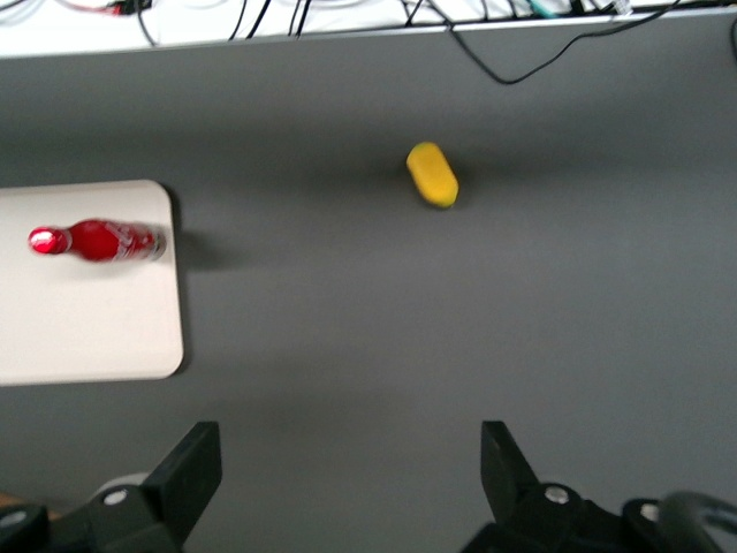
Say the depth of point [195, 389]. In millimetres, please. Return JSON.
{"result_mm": 613}
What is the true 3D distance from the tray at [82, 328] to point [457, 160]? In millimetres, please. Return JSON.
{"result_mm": 564}
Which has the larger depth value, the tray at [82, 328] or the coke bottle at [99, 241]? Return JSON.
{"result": "tray"}
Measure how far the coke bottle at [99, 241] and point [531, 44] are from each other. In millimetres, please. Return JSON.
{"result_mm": 581}
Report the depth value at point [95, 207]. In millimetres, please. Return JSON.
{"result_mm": 601}
